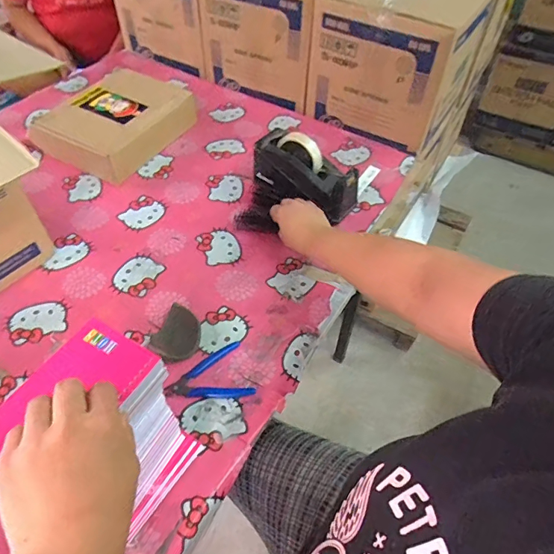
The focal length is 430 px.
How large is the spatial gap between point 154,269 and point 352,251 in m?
0.34

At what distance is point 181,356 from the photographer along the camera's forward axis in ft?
2.03

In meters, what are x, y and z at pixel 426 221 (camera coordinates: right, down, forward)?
(0.473, -0.176, 1.360)

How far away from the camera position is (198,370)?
24.09 inches

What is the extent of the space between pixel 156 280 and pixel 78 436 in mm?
456

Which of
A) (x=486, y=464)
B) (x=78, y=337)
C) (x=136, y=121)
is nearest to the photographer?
(x=486, y=464)

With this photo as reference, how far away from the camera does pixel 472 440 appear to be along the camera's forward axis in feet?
0.88

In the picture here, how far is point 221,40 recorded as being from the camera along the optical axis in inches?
38.08

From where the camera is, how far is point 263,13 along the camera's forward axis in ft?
2.86

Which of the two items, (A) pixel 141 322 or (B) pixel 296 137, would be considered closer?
(A) pixel 141 322

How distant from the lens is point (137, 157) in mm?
859

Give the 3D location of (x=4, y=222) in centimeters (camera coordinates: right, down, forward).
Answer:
(-39.8, -7.9, 62.8)

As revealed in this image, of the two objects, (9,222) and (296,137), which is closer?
(9,222)

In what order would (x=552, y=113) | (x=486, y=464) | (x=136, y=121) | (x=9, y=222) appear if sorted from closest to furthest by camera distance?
(x=486, y=464), (x=9, y=222), (x=136, y=121), (x=552, y=113)

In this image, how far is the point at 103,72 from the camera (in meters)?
1.12

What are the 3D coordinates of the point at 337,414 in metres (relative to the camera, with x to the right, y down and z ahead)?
(0.189, 0.434, 1.357)

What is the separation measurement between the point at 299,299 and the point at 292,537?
0.33 m

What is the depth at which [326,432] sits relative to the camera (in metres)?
1.34

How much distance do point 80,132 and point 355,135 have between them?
56.2cm

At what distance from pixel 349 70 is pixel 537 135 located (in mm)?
1454

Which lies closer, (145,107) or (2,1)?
(145,107)

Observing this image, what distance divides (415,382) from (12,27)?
1.75 m

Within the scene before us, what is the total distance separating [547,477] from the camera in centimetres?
21.4
